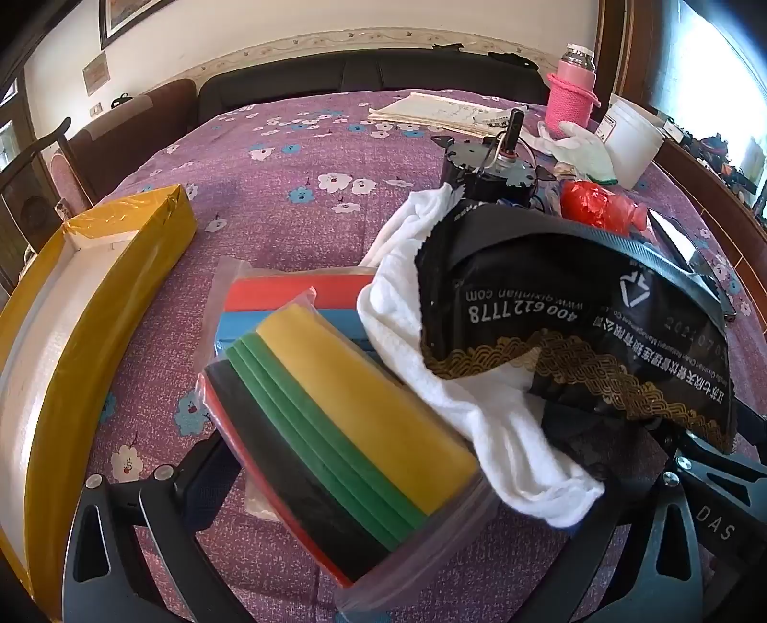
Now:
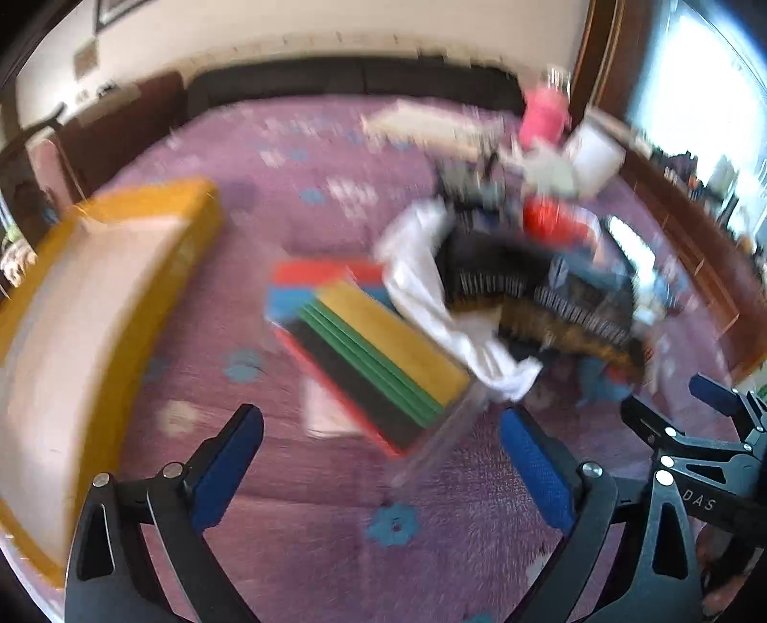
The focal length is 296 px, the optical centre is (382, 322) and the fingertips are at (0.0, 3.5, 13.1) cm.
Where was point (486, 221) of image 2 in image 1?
[512, 205]
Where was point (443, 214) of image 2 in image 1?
[449, 201]
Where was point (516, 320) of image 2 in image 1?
[560, 366]
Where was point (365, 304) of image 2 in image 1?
[321, 341]
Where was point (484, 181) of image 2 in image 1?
[507, 156]
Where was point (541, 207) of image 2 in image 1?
[584, 186]
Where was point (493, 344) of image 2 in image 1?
[521, 420]
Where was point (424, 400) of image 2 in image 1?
[394, 508]
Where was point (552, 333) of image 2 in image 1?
[615, 388]
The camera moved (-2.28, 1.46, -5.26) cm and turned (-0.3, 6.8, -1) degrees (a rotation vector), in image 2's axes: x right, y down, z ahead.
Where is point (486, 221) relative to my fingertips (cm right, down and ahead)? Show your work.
Match in image 1: (512, 205)
Lens distortion: too large to triangulate
Depth by eye ≈ 18.9 cm
Right of the camera ≈ 7.3 cm
Down from the camera ≈ -7.1 cm
Offset = (right, down, depth) − fingertips = (7.3, -7.1, 18.9) − (0.0, 3.5, 13.1) = (7.3, -10.6, 5.8) cm
Between the fingers? no
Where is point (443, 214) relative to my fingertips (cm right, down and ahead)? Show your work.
Match in image 1: (449, 201)
Lens distortion: small
Without the rotation = (449, 201) rotated by (0.3, -6.8, 1) degrees = (415, 202)
Disparity in x = 415 − 443 = -28 px
Pixels from centre = 415 − 382 = 33 px
Depth = (focal length × move right − pixels from centre × move ahead) / disparity = (296 × (-2.28) − 33 × (-5.26)) / (-28) = (-674.88 − (-173.58)) / (-28) = -501.3 / (-28) = 17.9 cm
Right of the camera ≈ 4.0 cm
Down from the camera ≈ -7.0 cm
Offset = (right, down, depth) − fingertips = (4.0, -7.0, 17.9) − (0.0, 3.5, 13.1) = (4.0, -10.5, 4.8) cm
Between the fingers? no
